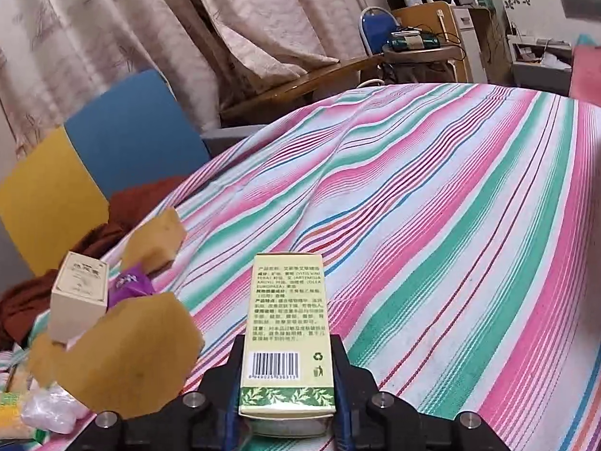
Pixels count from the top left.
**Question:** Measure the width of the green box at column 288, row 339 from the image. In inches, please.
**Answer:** About 1.2 inches, judging by the image.

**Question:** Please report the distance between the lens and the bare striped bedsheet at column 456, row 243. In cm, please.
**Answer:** That's 14.3 centimetres.

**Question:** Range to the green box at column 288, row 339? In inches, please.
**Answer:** The depth is 3.9 inches.

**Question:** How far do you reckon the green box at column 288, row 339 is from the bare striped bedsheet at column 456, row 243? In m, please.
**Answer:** About 0.109 metres apart.

